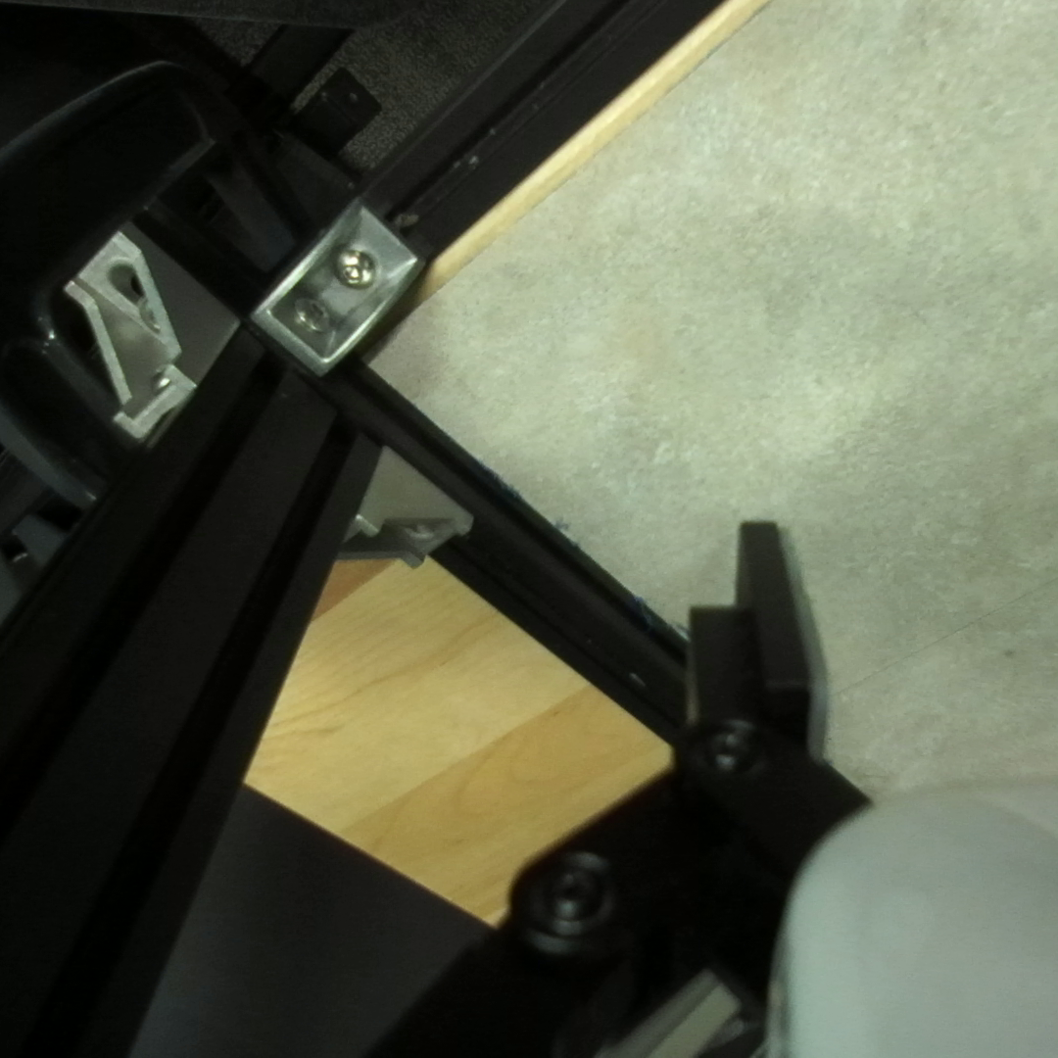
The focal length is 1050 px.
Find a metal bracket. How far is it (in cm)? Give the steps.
Position in the image: (352, 277)
Endpoints: (286, 347), (393, 232)
Span in the image = √((393 - 286)² + (347 - 232)²) = 157 px
Real span ≈ 3.4 cm
Depth = focal length × real span / span in the image = 1050 × 3.4 / 157 = 22.7 cm
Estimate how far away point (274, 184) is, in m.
0.352
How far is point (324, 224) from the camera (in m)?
0.228
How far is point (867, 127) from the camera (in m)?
0.214
